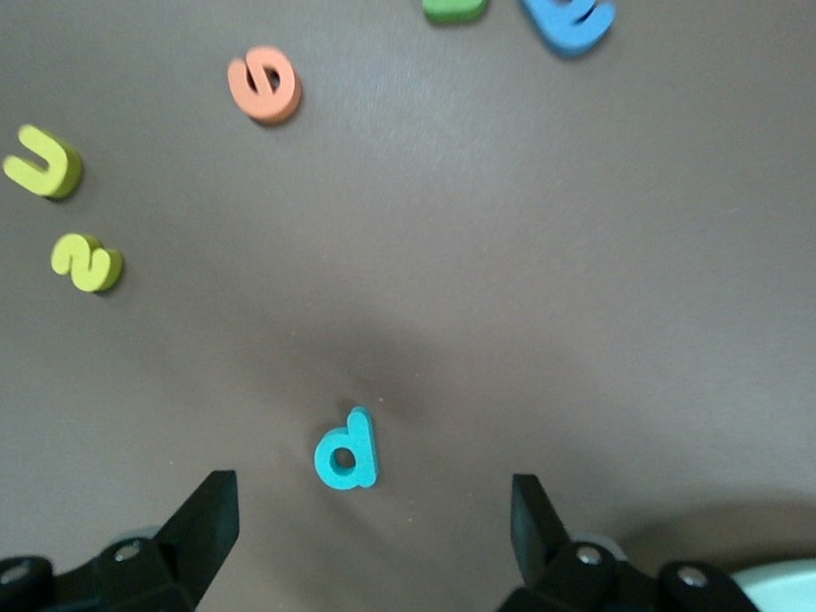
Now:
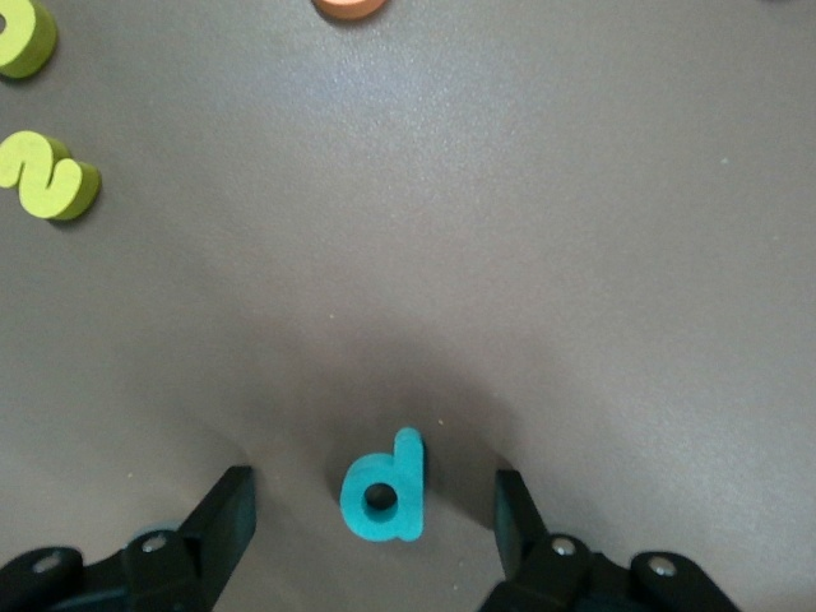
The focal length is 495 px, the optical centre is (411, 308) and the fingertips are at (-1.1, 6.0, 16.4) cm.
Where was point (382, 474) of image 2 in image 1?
[342, 441]
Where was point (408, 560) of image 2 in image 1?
[369, 501]
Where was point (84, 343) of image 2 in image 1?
[127, 373]
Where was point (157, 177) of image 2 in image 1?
[160, 251]
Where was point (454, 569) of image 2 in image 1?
[405, 504]
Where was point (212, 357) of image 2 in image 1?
[215, 372]
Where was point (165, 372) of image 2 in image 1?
[183, 387]
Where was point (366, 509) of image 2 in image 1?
[334, 467]
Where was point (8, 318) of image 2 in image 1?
[75, 362]
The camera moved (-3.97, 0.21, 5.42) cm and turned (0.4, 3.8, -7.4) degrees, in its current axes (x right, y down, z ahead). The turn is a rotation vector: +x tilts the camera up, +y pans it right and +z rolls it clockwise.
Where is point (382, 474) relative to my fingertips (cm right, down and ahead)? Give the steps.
Same point in image 1: (342, 441)
Lens distortion: small
Without the rotation = (342, 441) rotated by (-0.4, -3.8, 7.4) degrees = (291, 434)
Disparity in x = 291 - 382 = -91 px
Pixels from centre = 291 - 411 = -120 px
Depth = (focal length * move right - pixels from centre * move ahead) / disparity = (495 * (-3.97) - (-120) * 5.42) / (-91) = (-1965.15 - (-650.4)) / (-91) = -1314.75 / (-91) = 14.4 cm
Right of the camera = (x - centre x) * depth / focal length = (382 - 411) * 14.4 / 495 = -0.8 cm
Down from the camera = (y - centre y) * depth / focal length = (474 - 308) * 14.4 / 495 = 4.8 cm
Offset = (right, down, depth) - fingertips = (-0.8, 4.8, 14.4) - (-1.1, 6.0, 16.4) = (0.3, -1.2, -2.0) cm
Between the fingers? maybe
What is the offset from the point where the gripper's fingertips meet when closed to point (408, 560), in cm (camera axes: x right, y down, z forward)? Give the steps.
Same point in image 1: (369, 501)
Lens distortion: small
Without the rotation = (369, 501) rotated by (-0.4, -3.8, 7.4) degrees = (310, 498)
Disparity in x = 310 - 408 = -98 px
Pixels from centre = 310 - 411 = -101 px
Depth = (focal length * move right - pixels from centre * move ahead) / disparity = (495 * (-3.97) - (-101) * 5.42) / (-98) = (-1965.15 - (-547.42)) / (-98) = -1417.73 / (-98) = 14.5 cm
Right of the camera = (x - centre x) * depth / focal length = (408 - 411) * 14.5 / 495 = -0.1 cm
Down from the camera = (y - centre y) * depth / focal length = (560 - 308) * 14.5 / 495 = 7.4 cm
Offset = (right, down, depth) - fingertips = (-0.1, 7.4, 14.5) - (-1.1, 6.0, 16.4) = (1.0, 1.4, -1.9) cm
Between the fingers? maybe
